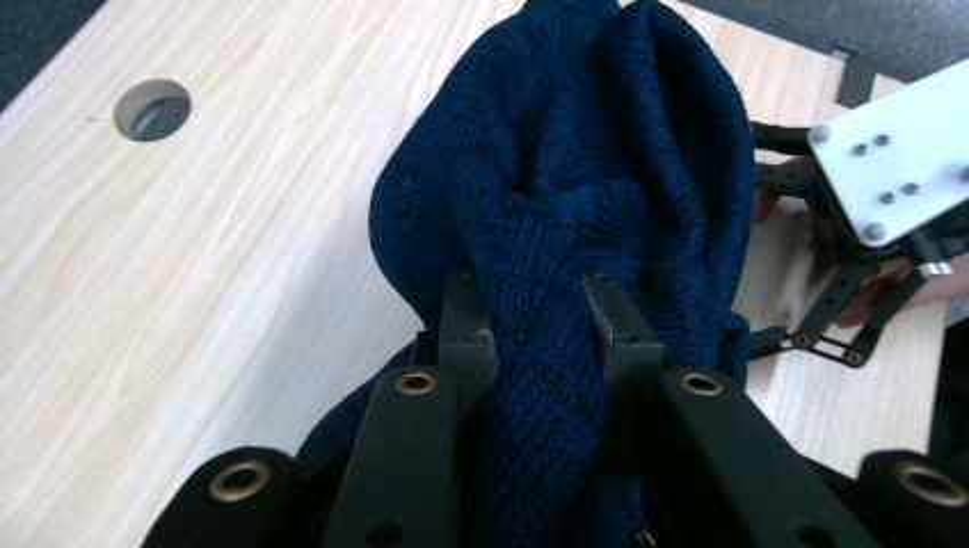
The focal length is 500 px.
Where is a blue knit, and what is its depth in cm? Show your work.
Location: (570, 170)
Edges: (385, 272), (739, 272)
Size in the image = 739 - 385 = 354 px
Actual size ≈ 9.6 cm
Distance = focal length × actual size / size in the image = 500 × 9.6 / 354 = 13.6 cm
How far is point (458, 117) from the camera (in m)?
0.135
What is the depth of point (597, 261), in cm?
11.7
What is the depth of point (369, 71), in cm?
34.4
